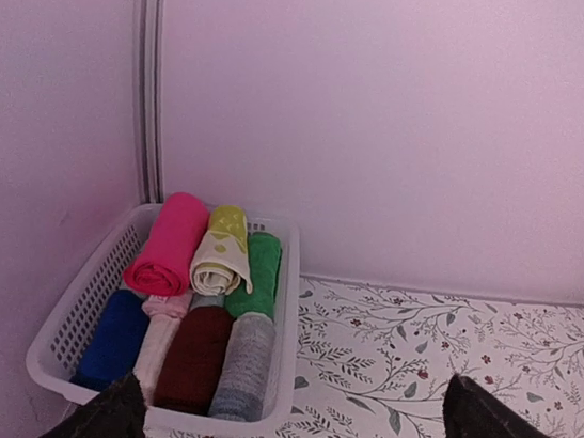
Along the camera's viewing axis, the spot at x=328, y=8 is 16.0 in out.
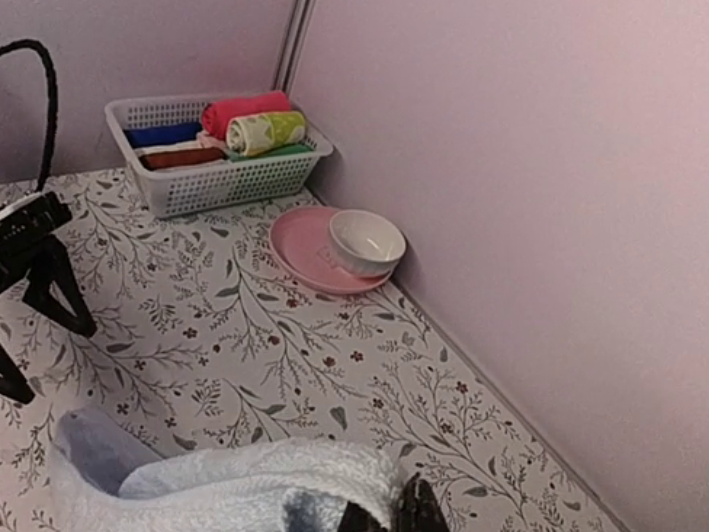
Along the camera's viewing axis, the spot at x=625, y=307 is 19.4 in out.
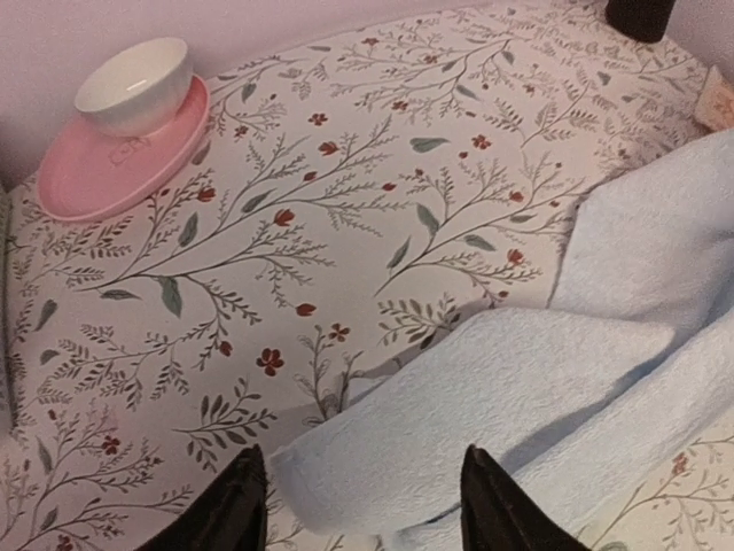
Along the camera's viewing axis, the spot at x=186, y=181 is 11.9 in out.
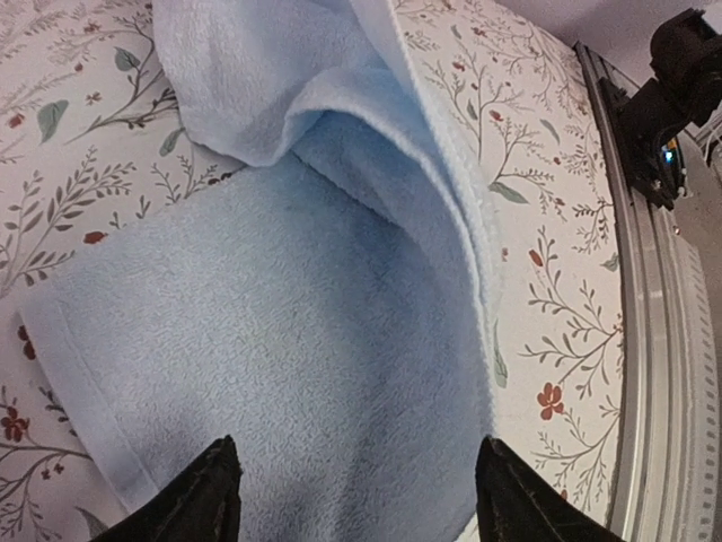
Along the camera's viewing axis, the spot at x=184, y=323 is 5.2 in out.
